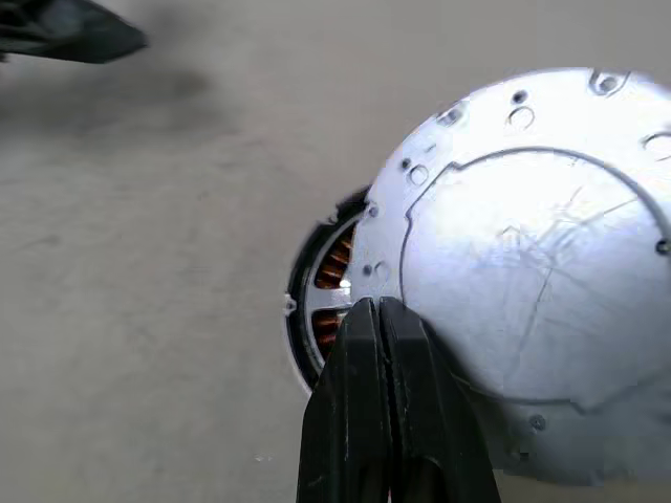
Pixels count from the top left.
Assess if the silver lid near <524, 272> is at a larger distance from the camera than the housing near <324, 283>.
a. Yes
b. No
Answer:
b
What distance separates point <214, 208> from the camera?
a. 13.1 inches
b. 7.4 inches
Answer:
b
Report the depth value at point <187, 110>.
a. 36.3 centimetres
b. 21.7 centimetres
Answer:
b
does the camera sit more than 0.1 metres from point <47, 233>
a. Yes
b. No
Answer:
a
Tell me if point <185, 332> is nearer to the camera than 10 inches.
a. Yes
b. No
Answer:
a
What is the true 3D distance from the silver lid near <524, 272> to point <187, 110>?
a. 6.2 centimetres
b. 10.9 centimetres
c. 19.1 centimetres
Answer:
c
